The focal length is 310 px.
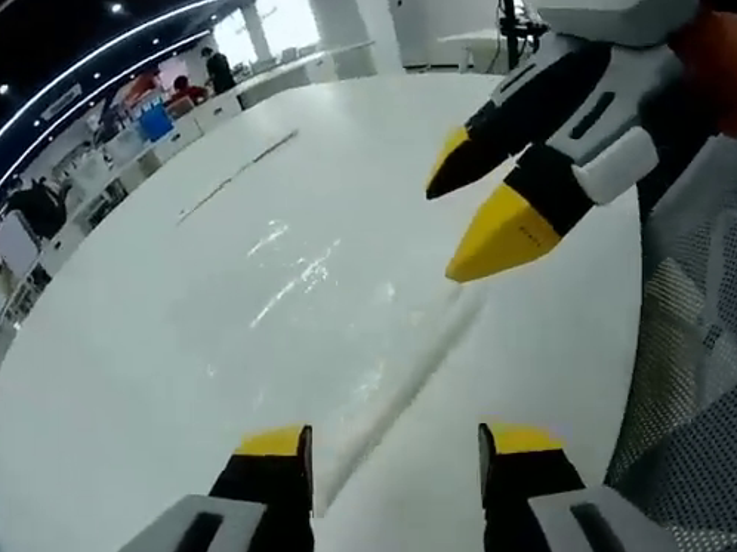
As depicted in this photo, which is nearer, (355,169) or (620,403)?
(620,403)

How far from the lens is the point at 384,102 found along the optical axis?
23.26 inches

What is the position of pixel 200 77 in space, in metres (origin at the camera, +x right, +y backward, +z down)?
(-3.200, -4.343, -3.674)

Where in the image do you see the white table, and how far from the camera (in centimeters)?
(132, 370), 24.7 centimeters

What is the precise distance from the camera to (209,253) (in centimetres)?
34.6

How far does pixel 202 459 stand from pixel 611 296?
1.035ft

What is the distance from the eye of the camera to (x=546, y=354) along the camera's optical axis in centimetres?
16.5

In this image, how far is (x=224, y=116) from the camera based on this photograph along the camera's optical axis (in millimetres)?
2060

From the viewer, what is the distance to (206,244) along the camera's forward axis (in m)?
0.362

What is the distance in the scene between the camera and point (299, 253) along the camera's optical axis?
0.962 ft

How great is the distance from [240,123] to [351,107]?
45.0cm

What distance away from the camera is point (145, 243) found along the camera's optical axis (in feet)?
1.461

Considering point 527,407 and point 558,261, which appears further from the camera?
point 558,261

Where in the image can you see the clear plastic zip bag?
[310, 289]

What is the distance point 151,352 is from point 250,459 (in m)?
0.256

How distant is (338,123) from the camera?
1.815ft

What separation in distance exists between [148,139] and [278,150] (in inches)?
83.72

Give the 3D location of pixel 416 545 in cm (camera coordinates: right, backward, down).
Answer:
(2.1, -11.2, 13.5)

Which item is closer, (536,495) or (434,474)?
(536,495)
